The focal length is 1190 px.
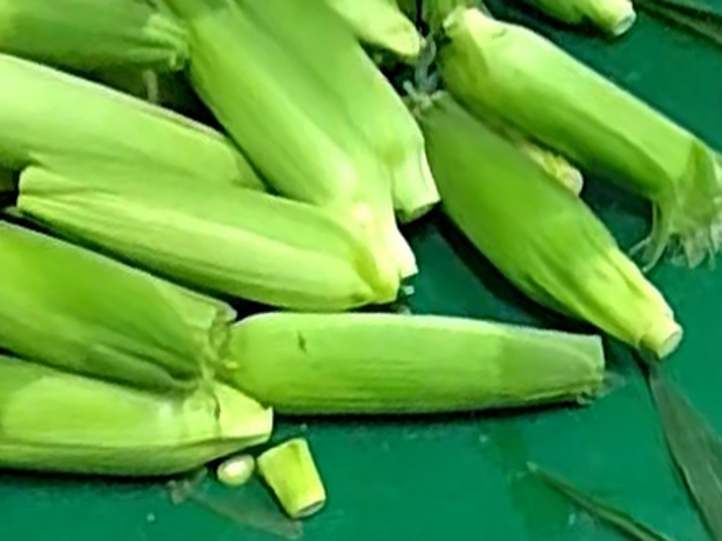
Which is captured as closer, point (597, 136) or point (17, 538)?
point (17, 538)

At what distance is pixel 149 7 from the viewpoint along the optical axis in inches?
26.32

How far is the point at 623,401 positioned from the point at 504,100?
19.3cm

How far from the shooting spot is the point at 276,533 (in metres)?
0.596

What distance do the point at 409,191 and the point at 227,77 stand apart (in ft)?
0.413

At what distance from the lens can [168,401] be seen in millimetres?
587

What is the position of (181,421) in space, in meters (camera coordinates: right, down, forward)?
(-0.088, 0.074, 0.587)

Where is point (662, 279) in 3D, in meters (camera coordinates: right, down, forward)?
(0.186, 0.005, 0.729)

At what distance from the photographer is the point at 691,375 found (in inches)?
26.62

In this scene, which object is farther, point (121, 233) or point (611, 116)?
point (611, 116)

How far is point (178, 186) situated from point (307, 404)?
132mm

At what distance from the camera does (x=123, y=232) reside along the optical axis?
0.618 m

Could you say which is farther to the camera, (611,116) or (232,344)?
(611,116)

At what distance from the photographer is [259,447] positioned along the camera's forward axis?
2.014 ft

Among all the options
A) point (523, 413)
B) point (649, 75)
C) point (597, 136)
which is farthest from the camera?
point (649, 75)

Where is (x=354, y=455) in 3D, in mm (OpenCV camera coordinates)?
(-3, 99, 634)

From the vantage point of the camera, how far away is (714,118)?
0.828 m

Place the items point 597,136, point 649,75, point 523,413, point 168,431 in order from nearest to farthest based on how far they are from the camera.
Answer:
point 168,431 → point 523,413 → point 597,136 → point 649,75

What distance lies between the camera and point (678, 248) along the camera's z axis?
72.7cm

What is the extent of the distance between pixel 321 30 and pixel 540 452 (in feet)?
0.997

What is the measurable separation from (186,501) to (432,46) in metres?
0.346

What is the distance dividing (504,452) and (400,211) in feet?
0.538

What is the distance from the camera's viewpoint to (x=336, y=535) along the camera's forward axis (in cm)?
59.5
